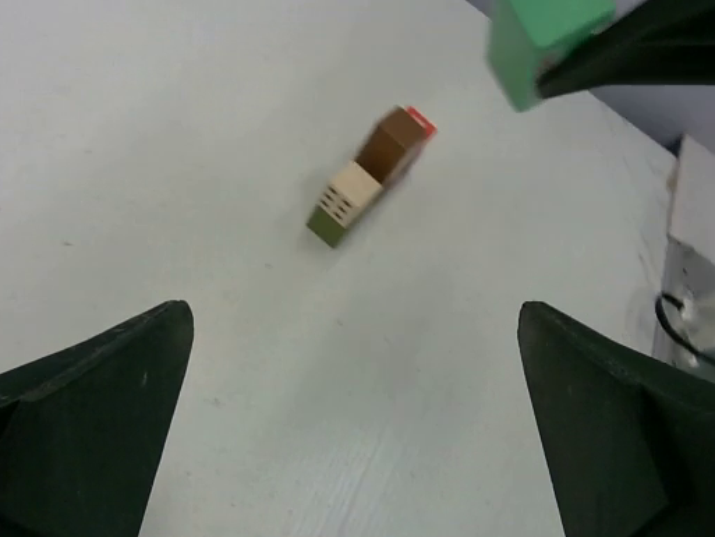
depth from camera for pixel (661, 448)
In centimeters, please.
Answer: 7.7 cm
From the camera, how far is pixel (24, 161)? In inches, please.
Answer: 14.4 in
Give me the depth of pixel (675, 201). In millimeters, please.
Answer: 610 mm
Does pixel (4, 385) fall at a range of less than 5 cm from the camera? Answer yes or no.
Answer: no
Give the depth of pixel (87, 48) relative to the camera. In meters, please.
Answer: 0.423 m
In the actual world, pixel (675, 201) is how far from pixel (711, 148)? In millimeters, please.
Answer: 132 mm
